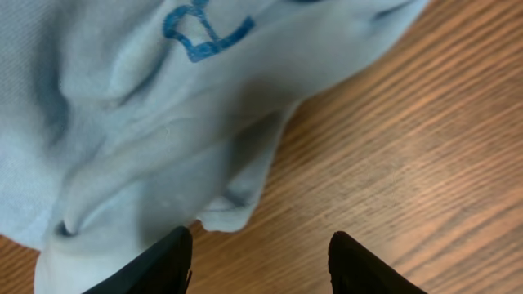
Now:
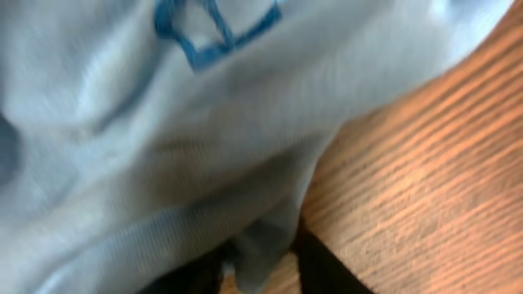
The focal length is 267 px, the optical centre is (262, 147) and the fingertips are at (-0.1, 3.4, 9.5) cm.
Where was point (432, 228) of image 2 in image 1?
[370, 182]
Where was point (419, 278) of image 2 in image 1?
[360, 220]
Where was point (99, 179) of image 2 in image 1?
[124, 139]
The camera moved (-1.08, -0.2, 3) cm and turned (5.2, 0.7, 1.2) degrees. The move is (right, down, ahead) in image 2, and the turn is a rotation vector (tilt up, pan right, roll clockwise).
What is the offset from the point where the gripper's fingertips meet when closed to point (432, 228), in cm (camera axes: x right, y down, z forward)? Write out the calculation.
Match in image 1: (370, 182)
Lens distortion: small
Without the rotation = (370, 182) rotated by (-5.2, -0.7, -1.2) degrees = (369, 204)
Parallax in x = 369 - 432 = -63 px
Pixels from centre = 369 - 262 = 107 px
Depth = (focal length · move right - pixels from centre · move ahead) / parallax = (267 · (-1.08) - 107 · 3) / (-63) = (-288.36 - 321) / (-63) = -609.36 / (-63) = 9.7 cm
Right of the camera ≈ 6.3 cm
Down from the camera ≈ 3.0 cm
From the fingertips = (right, down, depth) - fingertips = (6.3, 3.0, 9.7) - (-0.1, 3.4, 9.5) = (6.4, -0.4, 0.2) cm
Between the fingers? no
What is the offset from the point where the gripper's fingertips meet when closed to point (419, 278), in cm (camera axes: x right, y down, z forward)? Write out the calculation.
Match in image 1: (360, 220)
Lens distortion: small
Without the rotation = (360, 220) rotated by (-5.2, -0.7, -1.2) degrees = (361, 244)
Parallax in x = 361 - 419 = -58 px
Pixels from centre = 361 - 262 = 99 px
Depth = (focal length · move right - pixels from centre · move ahead) / parallax = (267 · (-1.08) - 99 · 3) / (-58) = (-288.36 - 297) / (-58) = -585.36 / (-58) = 10.1 cm
Right of the camera ≈ 6.0 cm
Down from the camera ≈ 5.1 cm
From the fingertips = (right, down, depth) - fingertips = (6.0, 5.1, 10.1) - (-0.1, 3.4, 9.5) = (6.1, 1.7, 0.6) cm
Between the fingers? no
